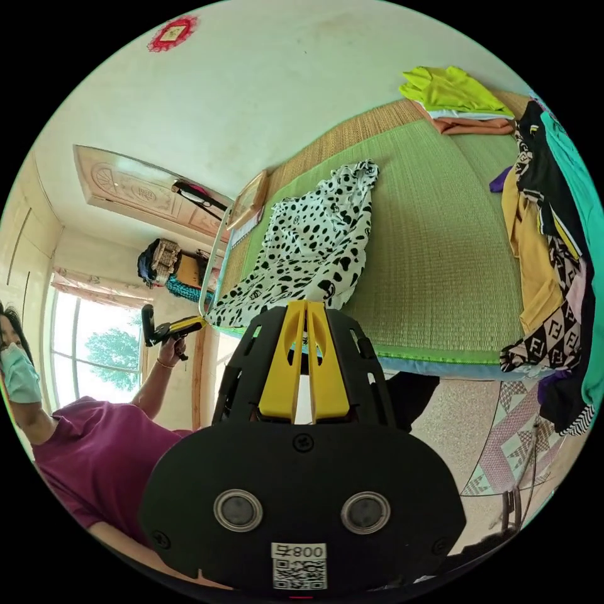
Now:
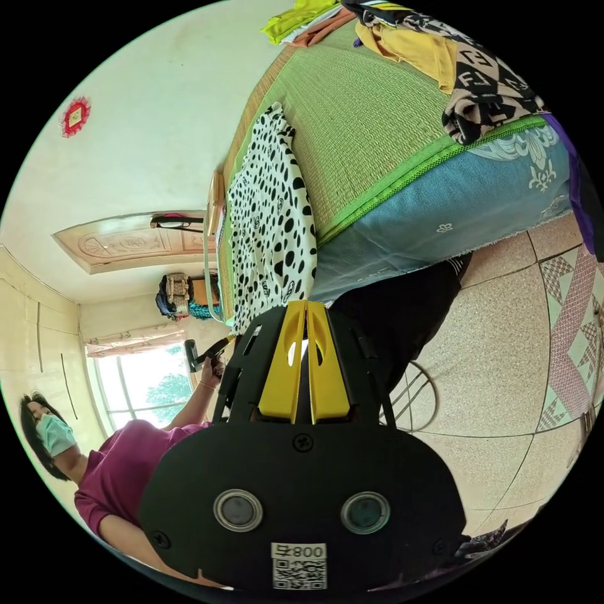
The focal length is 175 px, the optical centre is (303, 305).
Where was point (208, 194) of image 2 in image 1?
[244, 188]
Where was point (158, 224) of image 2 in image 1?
[179, 191]
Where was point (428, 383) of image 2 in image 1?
hidden
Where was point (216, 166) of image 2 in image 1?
[267, 166]
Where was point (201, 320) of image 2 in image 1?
[174, 296]
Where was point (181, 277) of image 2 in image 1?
[173, 248]
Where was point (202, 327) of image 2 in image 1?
[172, 303]
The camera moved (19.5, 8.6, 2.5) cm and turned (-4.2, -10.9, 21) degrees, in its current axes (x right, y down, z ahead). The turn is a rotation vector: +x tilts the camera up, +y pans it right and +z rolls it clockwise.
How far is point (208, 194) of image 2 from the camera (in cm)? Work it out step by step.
Same point in image 1: (244, 188)
Lens distortion: too large to triangulate
Estimated depth ≈ 101.8 cm
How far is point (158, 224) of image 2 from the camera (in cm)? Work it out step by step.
Same point in image 1: (179, 191)
Lens distortion: too large to triangulate
Estimated depth ≈ 105.6 cm
